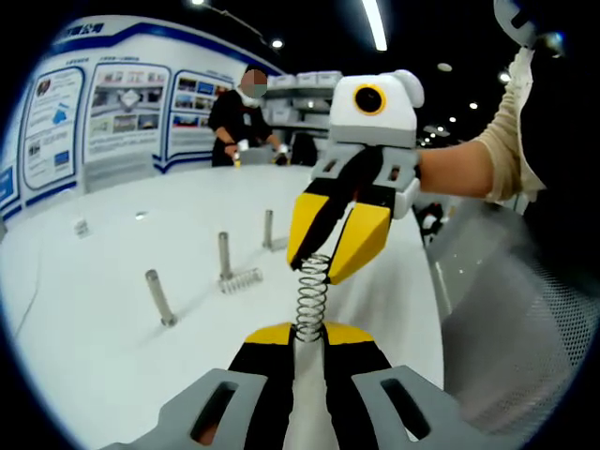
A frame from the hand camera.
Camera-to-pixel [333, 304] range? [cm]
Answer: Maybe 20.7 cm.
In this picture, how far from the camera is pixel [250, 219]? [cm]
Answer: It's roughly 40.2 cm from the lens.
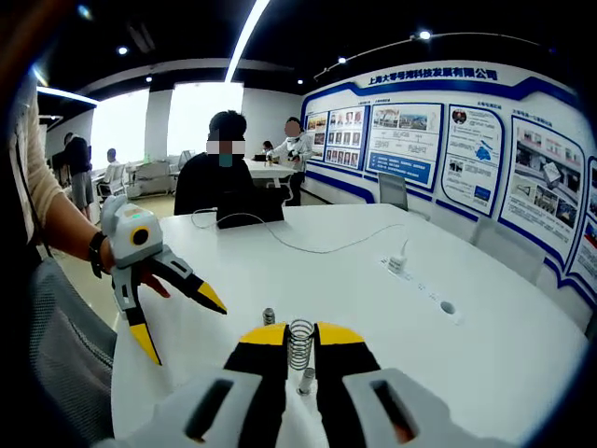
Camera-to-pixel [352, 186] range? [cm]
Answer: Maybe 309.1 cm.
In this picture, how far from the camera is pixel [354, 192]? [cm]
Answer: It's roughly 307.5 cm from the lens.
